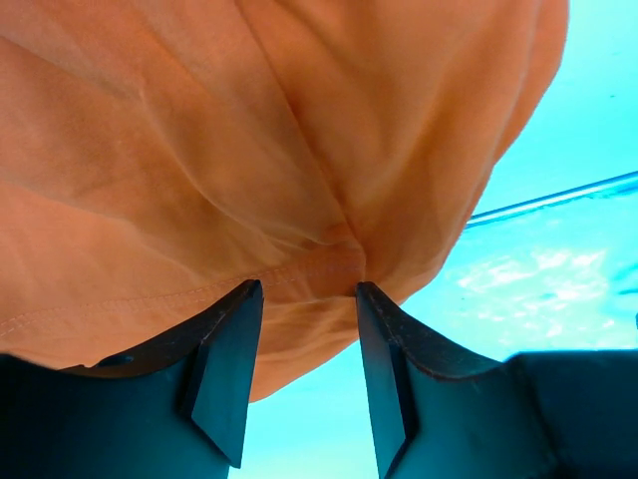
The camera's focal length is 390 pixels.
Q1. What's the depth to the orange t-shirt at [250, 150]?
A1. 12.7 cm.

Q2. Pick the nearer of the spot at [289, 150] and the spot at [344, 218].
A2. The spot at [289, 150].

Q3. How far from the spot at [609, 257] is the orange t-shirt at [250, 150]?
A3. 16.0 cm.

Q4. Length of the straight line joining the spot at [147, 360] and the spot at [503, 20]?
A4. 11.8 cm.

